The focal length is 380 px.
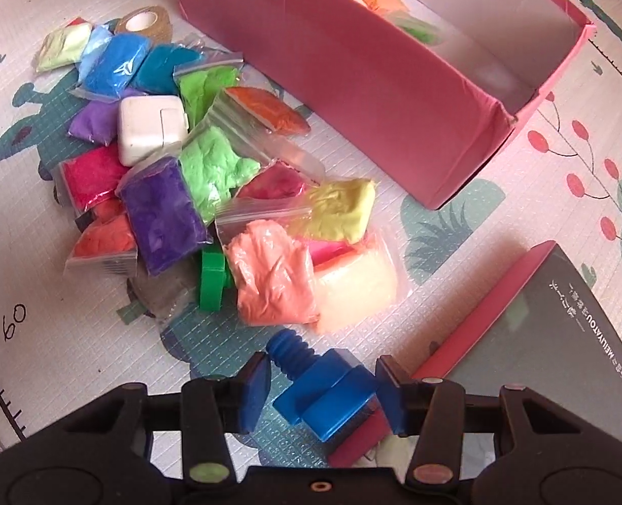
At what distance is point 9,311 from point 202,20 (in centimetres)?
26.7

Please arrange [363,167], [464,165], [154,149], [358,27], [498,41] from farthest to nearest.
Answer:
[498,41]
[363,167]
[154,149]
[464,165]
[358,27]

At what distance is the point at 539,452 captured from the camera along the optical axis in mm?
51

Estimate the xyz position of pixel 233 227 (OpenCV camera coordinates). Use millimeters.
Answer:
(-39, -13, 187)

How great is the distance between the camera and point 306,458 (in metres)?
0.20

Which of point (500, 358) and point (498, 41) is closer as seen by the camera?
point (500, 358)

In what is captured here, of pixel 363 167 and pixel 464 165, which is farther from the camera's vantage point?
pixel 363 167

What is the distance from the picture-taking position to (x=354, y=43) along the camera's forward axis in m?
0.18

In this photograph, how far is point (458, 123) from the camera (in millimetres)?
169

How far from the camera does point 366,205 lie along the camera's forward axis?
0.646ft

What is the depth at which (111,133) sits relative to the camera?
22.3 cm

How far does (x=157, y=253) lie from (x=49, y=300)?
0.316 ft

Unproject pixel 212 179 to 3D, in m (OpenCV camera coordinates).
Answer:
(-0.054, -0.041, 0.202)

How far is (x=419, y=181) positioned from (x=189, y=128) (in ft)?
0.49

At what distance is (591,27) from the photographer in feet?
0.64

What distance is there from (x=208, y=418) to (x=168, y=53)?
260 mm

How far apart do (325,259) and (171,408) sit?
13.7cm

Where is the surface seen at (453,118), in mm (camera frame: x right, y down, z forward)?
(70, -67, 170)

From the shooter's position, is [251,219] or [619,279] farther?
[619,279]

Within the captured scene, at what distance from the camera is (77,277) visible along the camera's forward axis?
210mm

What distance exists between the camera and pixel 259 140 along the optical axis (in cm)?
19.9

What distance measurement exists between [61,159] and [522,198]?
0.35m

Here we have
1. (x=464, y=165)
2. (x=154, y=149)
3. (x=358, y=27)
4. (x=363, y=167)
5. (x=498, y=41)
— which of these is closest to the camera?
(x=358, y=27)
